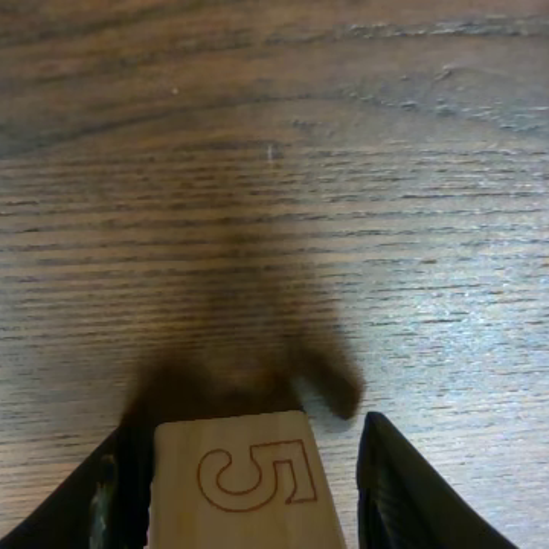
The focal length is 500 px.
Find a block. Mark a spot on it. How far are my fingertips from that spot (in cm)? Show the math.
Where the fingertips would meet: at (230, 450), depth ≈ 9.5 cm
Block: at (240, 496), depth ≈ 8.1 cm
Ahead = object depth − fingertip depth = 8.1 − 9.5 = -1.4 cm
Right of the fingertips ≈ 0.2 cm
Down from the fingertips ≈ 0.3 cm
Straight-line distance = √(ahead² + right² + down²) = √((-1.4)² + 0.2² + 0.3²) = 1.4 cm
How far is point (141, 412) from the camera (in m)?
0.093
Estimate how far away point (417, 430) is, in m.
0.104
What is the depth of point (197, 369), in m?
0.088
